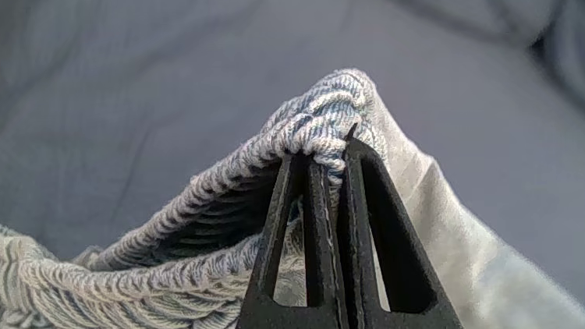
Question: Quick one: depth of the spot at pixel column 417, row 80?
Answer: About 632 millimeters.

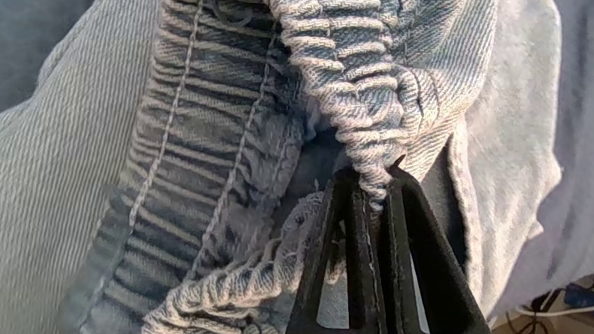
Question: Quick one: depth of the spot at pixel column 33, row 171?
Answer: About 153 millimeters.

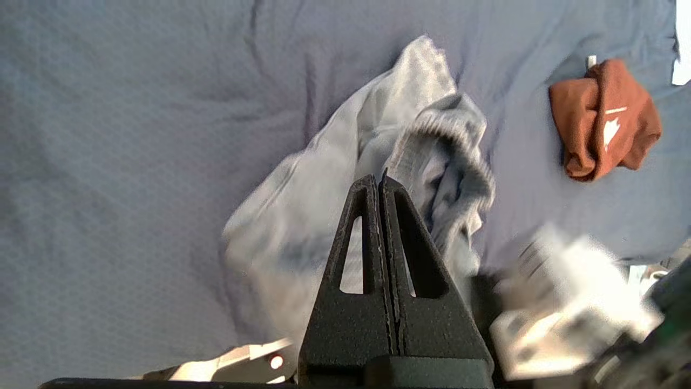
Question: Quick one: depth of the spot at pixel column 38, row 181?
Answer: About 254 millimeters.

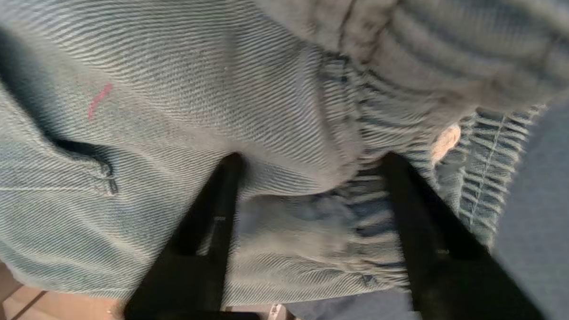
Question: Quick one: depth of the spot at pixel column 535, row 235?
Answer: About 140 millimeters.

